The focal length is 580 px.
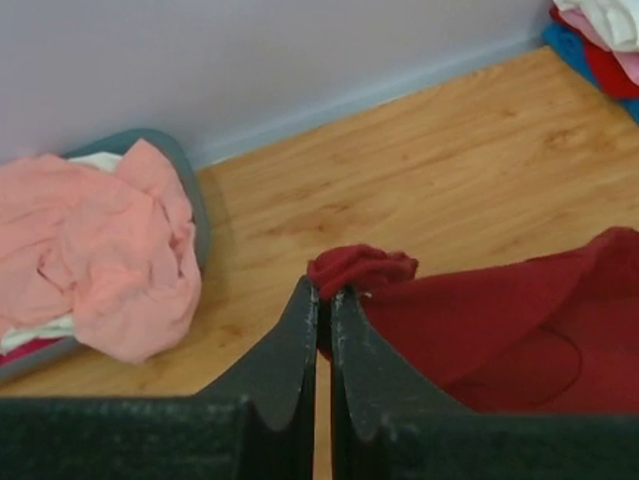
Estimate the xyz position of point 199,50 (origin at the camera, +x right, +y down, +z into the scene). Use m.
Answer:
(-0.139, -0.220, 0.663)

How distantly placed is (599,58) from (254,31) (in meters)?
0.432

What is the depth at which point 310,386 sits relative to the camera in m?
0.085

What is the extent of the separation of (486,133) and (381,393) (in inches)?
27.52

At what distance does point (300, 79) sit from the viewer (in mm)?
743

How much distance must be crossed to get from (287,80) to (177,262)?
0.283 metres

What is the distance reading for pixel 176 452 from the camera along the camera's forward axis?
0.032m

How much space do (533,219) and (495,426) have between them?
670 mm

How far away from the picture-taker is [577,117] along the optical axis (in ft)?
2.356

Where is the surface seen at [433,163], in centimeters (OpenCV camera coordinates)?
(14.3, -9.7, 71.9)

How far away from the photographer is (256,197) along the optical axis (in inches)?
29.07

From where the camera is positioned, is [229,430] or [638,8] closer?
[229,430]

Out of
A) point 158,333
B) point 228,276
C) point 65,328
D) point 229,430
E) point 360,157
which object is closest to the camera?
point 229,430

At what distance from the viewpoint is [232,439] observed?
0.109ft

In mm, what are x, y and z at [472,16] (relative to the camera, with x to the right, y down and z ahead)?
(203, -295, 744)

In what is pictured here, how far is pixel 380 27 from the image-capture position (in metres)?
0.711

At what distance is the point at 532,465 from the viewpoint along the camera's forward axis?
0.032 meters

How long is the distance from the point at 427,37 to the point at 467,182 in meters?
0.208

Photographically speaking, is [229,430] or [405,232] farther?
[405,232]

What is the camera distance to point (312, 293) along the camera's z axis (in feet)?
0.432

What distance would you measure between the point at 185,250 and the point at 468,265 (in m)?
0.312

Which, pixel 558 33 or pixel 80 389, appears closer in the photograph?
pixel 80 389

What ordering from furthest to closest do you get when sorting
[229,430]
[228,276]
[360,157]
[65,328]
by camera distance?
[360,157] → [228,276] → [65,328] → [229,430]
